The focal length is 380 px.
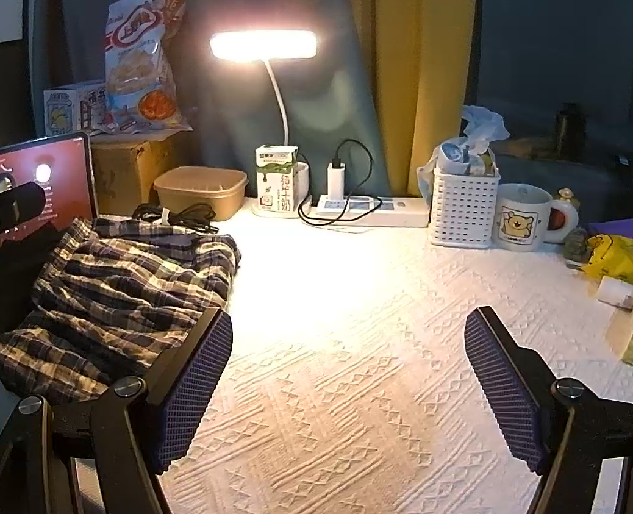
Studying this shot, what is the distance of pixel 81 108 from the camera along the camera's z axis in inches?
23.17

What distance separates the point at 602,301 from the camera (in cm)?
38.0

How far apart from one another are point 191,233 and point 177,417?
41.9 centimetres

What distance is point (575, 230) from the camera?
473 mm

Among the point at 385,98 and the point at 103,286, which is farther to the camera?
the point at 385,98

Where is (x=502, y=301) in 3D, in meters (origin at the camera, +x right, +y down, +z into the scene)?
(0.224, 0.060, 0.415)

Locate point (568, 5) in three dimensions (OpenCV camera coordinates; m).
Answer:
(0.481, -0.467, 0.470)

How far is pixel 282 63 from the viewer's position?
1.722 ft

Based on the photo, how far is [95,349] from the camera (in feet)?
1.047

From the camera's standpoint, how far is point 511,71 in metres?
0.566

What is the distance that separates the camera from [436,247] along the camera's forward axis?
1.772ft

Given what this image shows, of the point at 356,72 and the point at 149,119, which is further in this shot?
the point at 149,119

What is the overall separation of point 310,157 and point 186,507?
1.838 ft

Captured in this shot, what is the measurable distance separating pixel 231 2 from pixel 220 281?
1.499ft

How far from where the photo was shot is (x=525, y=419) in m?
0.066

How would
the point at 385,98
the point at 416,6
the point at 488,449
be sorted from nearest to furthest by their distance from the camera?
the point at 488,449 → the point at 416,6 → the point at 385,98

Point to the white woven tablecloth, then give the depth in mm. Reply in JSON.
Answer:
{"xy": [354, 397], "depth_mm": 323}

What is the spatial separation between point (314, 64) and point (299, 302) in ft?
1.141
